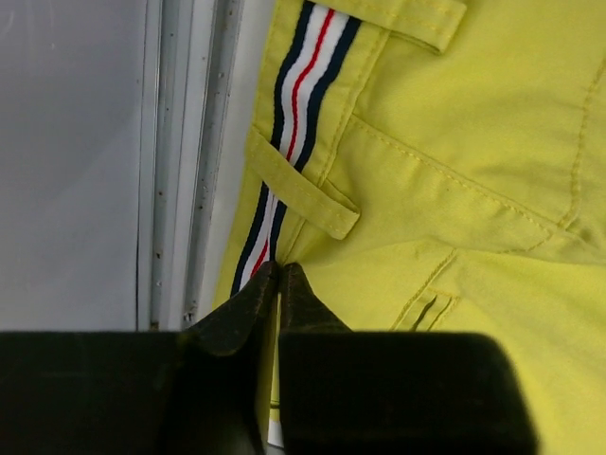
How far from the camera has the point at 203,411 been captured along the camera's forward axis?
4.7cm

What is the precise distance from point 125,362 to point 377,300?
150 mm

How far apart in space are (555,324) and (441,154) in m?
0.10

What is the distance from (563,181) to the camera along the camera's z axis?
4.82 inches

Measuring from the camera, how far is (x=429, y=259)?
0.16m

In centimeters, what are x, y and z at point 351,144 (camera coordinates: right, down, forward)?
(2.1, -3.2, 13.7)

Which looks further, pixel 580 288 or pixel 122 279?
pixel 122 279

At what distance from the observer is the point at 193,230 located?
0.734 ft

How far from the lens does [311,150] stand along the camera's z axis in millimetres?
143

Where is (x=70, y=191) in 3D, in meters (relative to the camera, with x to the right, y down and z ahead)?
(-0.122, -0.021, 0.199)

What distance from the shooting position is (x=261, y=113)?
0.489 feet

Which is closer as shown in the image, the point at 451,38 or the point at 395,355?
the point at 395,355

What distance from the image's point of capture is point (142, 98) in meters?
0.21

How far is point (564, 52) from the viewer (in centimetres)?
11.0

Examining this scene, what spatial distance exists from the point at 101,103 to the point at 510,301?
215 millimetres

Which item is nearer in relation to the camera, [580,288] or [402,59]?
[402,59]

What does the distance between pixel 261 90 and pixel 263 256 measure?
0.229 ft

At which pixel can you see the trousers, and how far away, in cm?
[455,190], 13.0 cm
